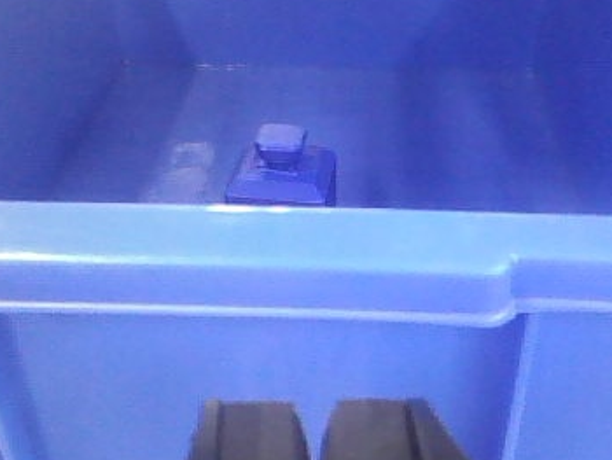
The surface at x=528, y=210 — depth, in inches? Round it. 19 inches
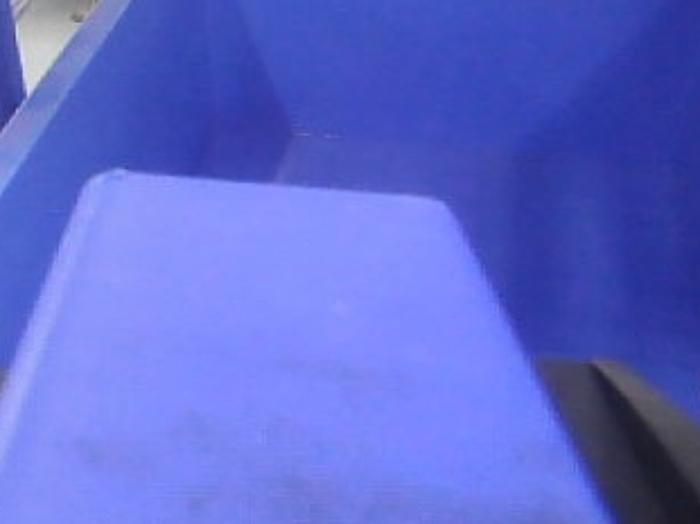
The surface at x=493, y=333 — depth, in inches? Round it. 4 inches
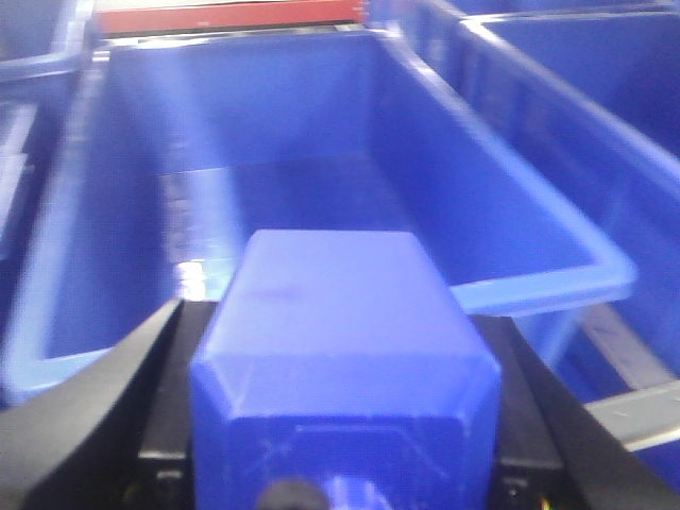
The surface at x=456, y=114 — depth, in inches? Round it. 19 inches
